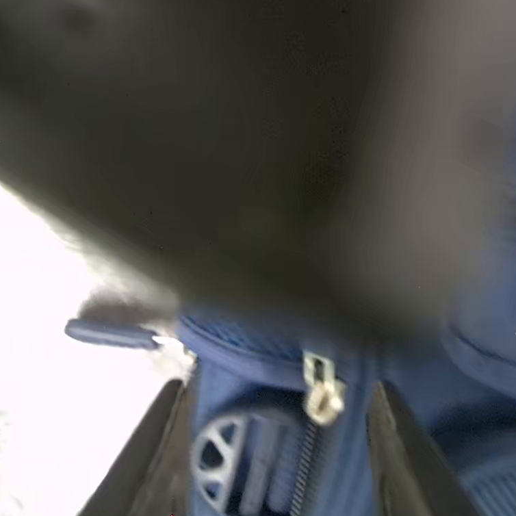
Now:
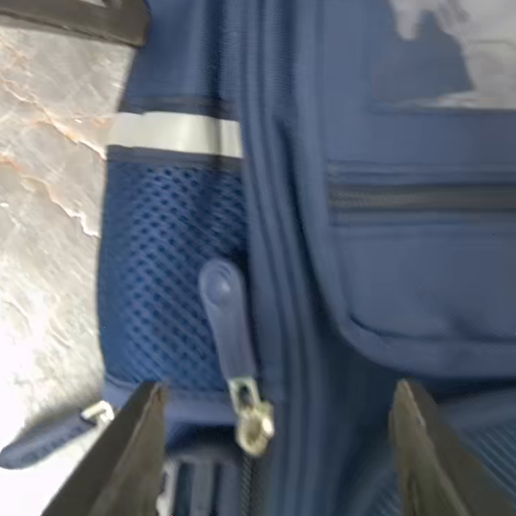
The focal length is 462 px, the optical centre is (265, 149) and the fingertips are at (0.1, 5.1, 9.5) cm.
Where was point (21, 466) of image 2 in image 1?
[85, 341]
